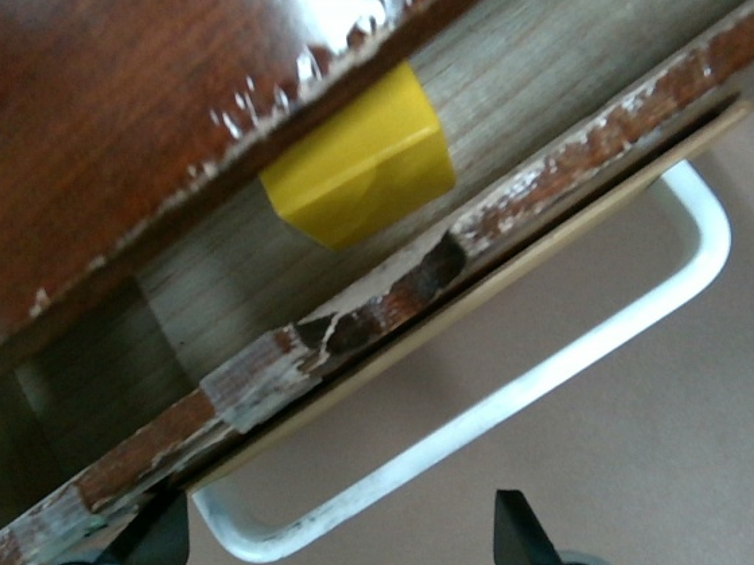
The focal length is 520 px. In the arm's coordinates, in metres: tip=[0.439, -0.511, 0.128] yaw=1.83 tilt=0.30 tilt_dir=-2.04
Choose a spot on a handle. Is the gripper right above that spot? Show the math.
Handle: pixel (505, 402)
Spot straight below the gripper: (341, 517)
Gap right in the image ≈ 0.052 m
Gap up in the image ≈ 0.035 m
Image right, in the arm's axes = (cos(yaw), sin(yaw)) = (cos(1.83), sin(1.83)) = (-0.256, 0.967)
Image up, in the arm's axes = (-sin(yaw), cos(yaw)) = (-0.967, -0.256)
Move = gap right × image right + gap up × image up = 0.052 × (-0.256, 0.967) + 0.035 × (-0.967, -0.256) = (-0.047, 0.041) m
Goal = tip + move = (0.439, -0.511) + (-0.047, 0.041) = (0.392, -0.470) m
Distance to move = √((-0.047)² + 0.041²) = 0.062 m
Lined up (within 0.02 m)? 0.062 ≥ 0.02, so no
